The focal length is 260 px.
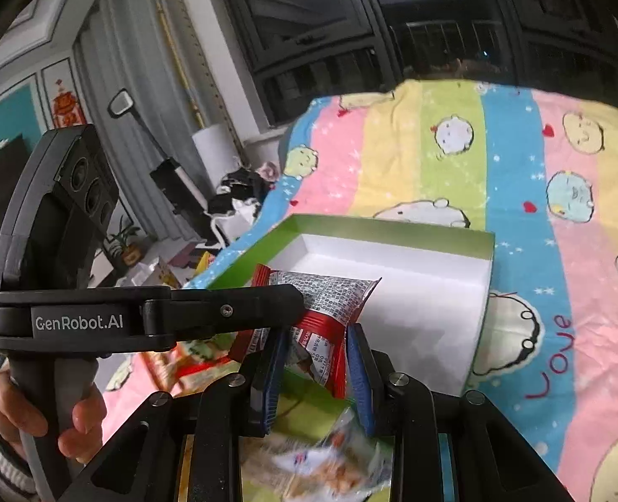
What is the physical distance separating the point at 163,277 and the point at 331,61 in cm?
116.7

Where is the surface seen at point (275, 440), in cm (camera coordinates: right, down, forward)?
(-2.9, 15.7, 17.3)

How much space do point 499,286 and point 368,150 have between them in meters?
0.352

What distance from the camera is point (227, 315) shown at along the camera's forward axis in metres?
0.094

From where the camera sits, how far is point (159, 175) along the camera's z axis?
1087mm

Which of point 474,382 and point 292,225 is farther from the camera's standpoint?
point 292,225

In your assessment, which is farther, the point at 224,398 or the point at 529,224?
the point at 529,224

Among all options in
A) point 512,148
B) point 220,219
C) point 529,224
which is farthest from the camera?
point 220,219

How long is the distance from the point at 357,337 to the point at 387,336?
0.157m

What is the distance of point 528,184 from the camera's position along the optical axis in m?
0.312

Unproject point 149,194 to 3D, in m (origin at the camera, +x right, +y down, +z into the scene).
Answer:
(-1.263, -0.464, 1.744)

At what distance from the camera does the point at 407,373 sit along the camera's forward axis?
199 mm

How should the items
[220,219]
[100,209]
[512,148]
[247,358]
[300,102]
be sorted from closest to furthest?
[247,358]
[100,209]
[512,148]
[220,219]
[300,102]

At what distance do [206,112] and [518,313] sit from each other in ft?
4.524

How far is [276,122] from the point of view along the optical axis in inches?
49.14

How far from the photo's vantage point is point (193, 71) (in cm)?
96.9

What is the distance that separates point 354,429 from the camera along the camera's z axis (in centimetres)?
13.0

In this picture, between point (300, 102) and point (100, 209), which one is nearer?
point (100, 209)

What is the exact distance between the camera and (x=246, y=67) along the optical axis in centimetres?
105.5

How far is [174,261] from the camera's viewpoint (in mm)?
1550

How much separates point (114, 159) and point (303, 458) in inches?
95.94

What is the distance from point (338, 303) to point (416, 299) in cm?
18.2

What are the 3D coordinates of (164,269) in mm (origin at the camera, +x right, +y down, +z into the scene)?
(-565, 66, 900)
